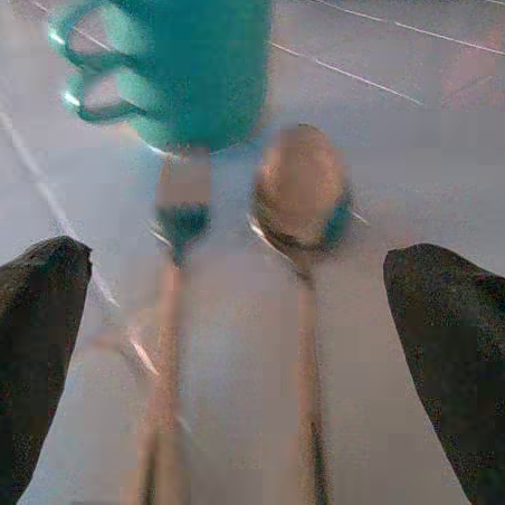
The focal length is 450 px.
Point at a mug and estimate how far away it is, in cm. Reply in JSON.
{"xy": [187, 29], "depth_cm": 18.3}
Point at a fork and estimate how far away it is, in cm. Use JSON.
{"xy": [184, 180], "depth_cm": 21.0}
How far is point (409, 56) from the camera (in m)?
0.321
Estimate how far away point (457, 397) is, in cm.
7.5
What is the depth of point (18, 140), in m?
0.265
